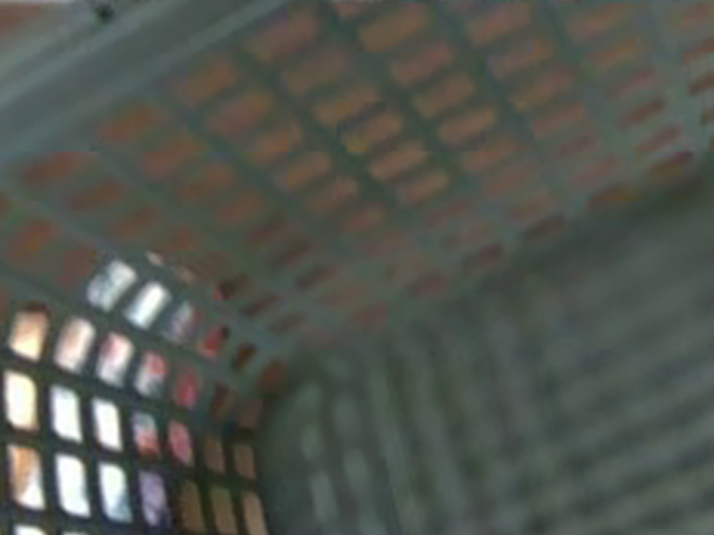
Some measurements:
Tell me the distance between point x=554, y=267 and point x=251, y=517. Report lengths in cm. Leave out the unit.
21.1
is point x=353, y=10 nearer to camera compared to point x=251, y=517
Yes
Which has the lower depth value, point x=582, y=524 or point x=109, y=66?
point x=109, y=66
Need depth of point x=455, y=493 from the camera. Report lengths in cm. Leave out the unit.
52.2
